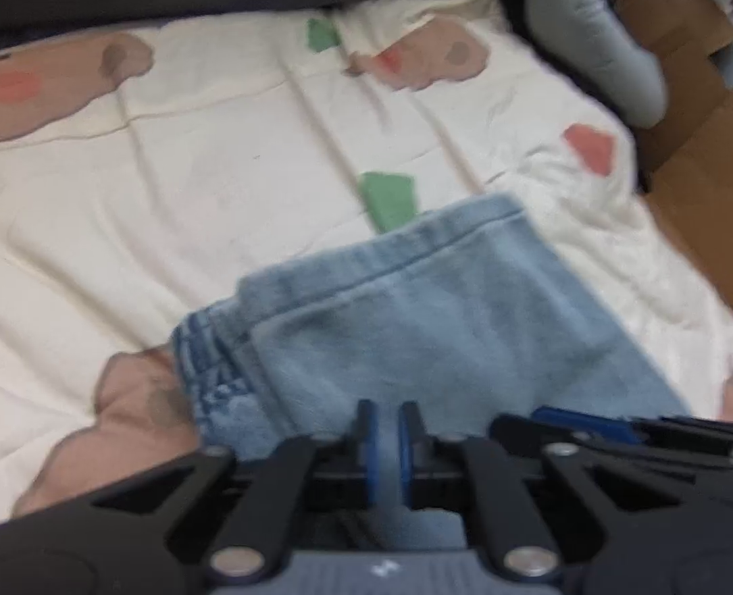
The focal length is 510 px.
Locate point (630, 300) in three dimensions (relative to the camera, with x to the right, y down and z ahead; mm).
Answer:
(224, 2, 393)

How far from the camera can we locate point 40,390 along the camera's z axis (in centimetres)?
16.1

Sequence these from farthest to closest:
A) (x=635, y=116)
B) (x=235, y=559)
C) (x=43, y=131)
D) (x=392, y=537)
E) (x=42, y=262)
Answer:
(x=635, y=116) > (x=43, y=131) > (x=42, y=262) > (x=392, y=537) > (x=235, y=559)

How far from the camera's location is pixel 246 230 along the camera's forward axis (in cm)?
24.9

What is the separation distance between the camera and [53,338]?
0.576ft

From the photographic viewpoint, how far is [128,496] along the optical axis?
77 mm

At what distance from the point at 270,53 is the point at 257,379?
299mm

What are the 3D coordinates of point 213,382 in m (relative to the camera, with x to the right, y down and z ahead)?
(-0.048, 0.026, 0.153)

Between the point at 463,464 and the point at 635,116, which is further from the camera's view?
the point at 635,116

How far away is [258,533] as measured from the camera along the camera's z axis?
6.7cm

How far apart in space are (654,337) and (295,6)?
0.420m

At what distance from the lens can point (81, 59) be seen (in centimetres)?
26.8

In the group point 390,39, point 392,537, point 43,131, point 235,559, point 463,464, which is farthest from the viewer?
point 390,39

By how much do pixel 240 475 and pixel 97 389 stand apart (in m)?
0.113

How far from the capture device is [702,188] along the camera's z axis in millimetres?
618

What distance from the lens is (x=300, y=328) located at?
6.48 inches

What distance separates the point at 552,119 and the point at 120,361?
16.82 inches

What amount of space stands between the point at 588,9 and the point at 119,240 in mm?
495

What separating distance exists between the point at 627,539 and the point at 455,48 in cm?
46.7

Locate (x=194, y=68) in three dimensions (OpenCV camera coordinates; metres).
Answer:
(-0.120, -0.158, 0.313)

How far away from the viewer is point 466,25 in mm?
466

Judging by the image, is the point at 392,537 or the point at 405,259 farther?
the point at 405,259

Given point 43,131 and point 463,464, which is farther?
point 43,131
